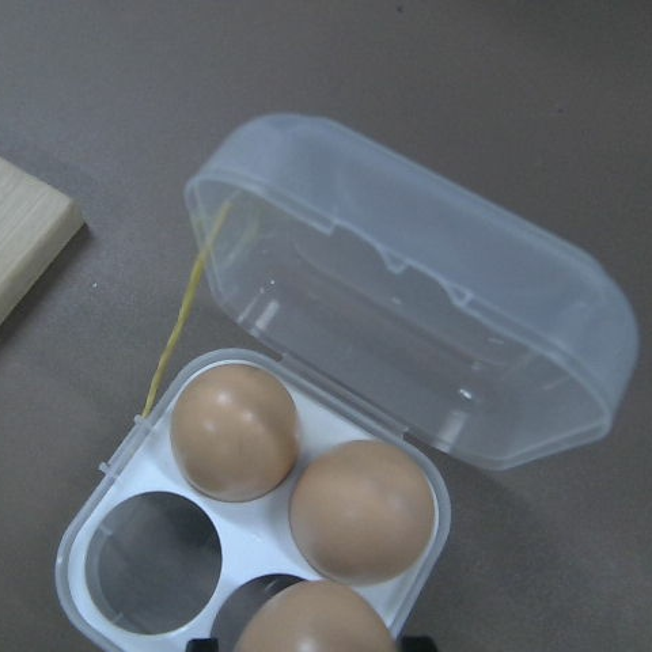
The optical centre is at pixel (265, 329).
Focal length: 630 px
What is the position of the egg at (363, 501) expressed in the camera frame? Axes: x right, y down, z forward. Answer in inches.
1.1, 1.9, 7.0
